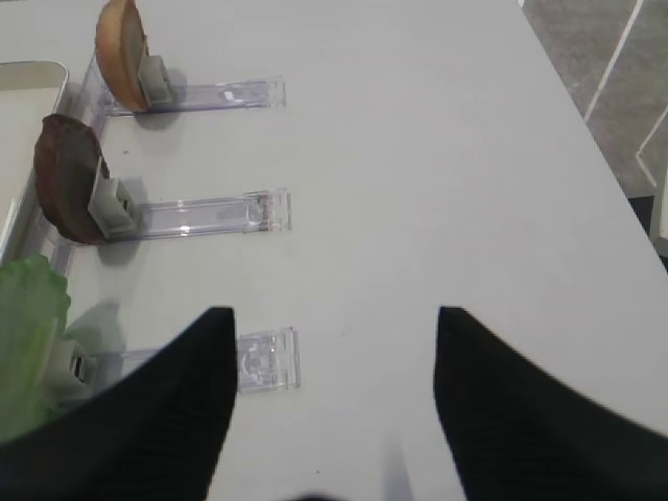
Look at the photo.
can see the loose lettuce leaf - Yes
